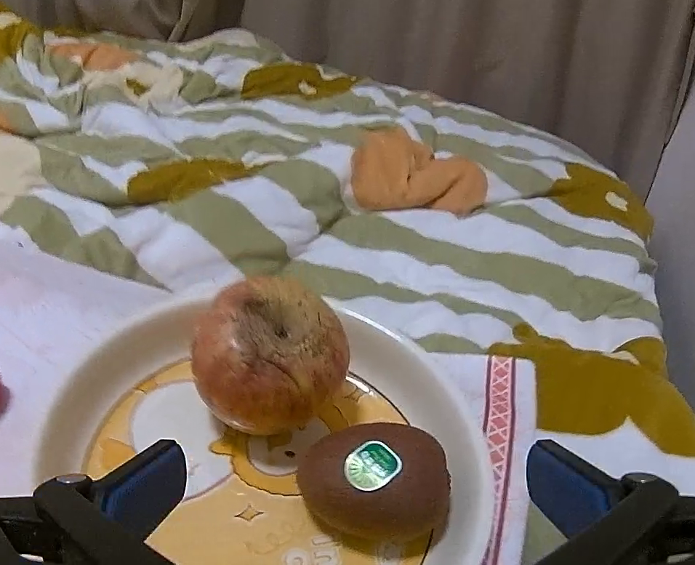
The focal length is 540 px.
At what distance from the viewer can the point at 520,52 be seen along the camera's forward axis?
1188 millimetres

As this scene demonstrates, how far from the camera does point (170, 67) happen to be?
1.030 metres

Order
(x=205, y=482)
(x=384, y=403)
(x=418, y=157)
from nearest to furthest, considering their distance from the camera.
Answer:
(x=205, y=482) → (x=384, y=403) → (x=418, y=157)

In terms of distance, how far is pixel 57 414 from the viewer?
0.213 meters

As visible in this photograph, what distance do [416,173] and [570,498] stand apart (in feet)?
2.454

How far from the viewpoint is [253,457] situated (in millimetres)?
242

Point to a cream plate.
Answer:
(69, 394)

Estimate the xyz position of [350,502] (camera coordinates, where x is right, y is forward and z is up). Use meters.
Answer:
(0.001, 0.196, -0.084)

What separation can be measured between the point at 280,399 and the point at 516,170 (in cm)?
77.8

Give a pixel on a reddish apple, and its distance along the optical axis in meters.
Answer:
(269,354), 0.217 meters

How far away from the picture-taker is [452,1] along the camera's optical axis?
1139 mm

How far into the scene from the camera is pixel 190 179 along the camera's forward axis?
0.726m

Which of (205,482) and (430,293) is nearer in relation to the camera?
(205,482)

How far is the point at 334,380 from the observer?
0.231 meters

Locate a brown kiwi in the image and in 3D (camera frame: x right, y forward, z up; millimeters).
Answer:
(374, 478), at (10, 198, -74)

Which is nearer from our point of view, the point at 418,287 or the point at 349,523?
the point at 349,523

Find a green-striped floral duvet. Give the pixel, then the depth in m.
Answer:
(272, 176), 0.718 m

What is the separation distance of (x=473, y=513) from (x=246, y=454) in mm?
107

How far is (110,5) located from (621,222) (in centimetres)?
131.8

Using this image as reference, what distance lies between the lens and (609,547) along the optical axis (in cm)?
6.4

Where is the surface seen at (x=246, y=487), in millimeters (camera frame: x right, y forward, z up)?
(-46, 229, -91)
